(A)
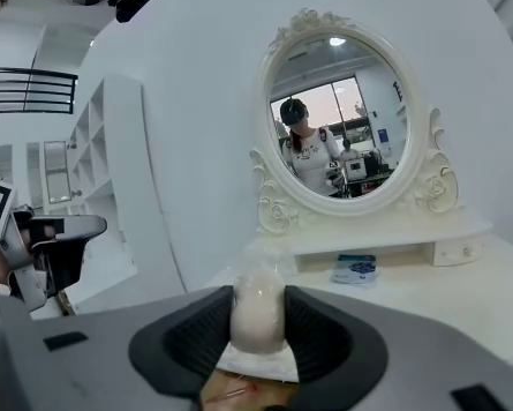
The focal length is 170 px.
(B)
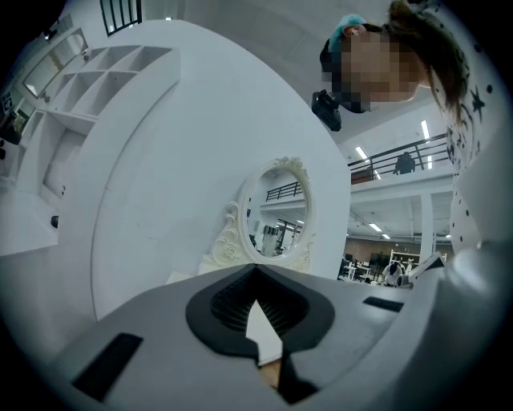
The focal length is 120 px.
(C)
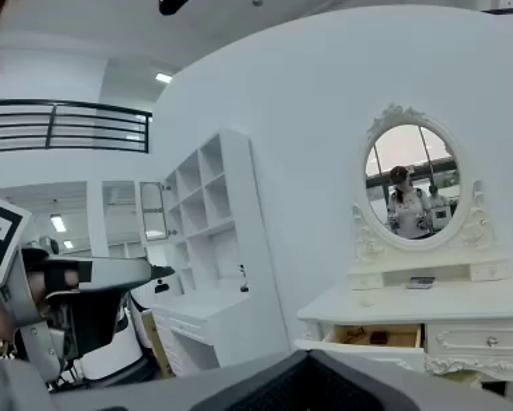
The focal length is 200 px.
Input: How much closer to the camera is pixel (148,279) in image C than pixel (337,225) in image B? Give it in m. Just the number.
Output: 0.779
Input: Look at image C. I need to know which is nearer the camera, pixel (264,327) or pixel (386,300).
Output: pixel (386,300)
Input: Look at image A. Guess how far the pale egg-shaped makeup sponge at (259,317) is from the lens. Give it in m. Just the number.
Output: 0.094
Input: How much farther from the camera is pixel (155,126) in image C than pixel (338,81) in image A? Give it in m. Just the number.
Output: 2.726
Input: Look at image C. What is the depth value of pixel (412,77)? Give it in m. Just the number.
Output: 0.775
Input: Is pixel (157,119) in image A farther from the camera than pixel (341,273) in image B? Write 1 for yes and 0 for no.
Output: 0
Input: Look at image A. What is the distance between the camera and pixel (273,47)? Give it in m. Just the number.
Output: 0.468
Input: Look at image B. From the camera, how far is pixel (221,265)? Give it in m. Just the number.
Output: 0.547
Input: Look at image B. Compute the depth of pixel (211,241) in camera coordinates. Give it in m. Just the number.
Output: 0.581
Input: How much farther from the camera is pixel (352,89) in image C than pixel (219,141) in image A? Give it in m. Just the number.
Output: 0.318
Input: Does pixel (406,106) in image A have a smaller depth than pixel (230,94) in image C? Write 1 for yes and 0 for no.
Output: 1
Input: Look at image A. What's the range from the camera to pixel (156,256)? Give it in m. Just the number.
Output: 0.897
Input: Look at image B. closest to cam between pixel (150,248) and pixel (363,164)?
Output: pixel (150,248)
